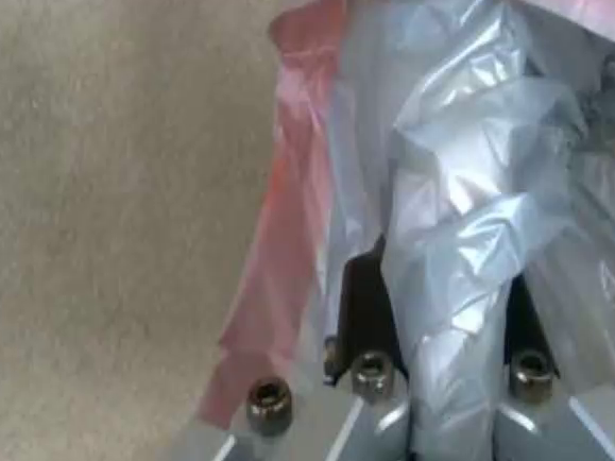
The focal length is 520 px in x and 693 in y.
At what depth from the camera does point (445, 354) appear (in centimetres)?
9.9

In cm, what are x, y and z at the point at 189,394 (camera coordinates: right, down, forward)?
(-6.8, 7.2, 31.8)

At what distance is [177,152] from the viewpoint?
33.4cm

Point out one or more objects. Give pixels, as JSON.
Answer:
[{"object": "bag", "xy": [459, 268]}]

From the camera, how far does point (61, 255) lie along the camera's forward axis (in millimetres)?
326

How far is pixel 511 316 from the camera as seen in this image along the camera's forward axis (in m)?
0.10

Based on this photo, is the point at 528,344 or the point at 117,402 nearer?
the point at 528,344

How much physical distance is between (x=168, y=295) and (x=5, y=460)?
4.27 inches

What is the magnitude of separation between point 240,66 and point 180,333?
129 mm

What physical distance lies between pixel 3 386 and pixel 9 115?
11.7cm

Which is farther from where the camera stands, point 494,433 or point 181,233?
point 181,233

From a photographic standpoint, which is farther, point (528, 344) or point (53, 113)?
point (53, 113)

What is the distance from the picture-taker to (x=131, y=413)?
31.6cm

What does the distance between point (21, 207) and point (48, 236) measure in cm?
2.0

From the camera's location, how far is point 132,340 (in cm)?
32.0

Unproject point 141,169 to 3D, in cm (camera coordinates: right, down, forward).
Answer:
(-9.9, -2.8, 33.3)

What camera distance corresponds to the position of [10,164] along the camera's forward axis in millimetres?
329

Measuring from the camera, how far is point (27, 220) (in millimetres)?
327
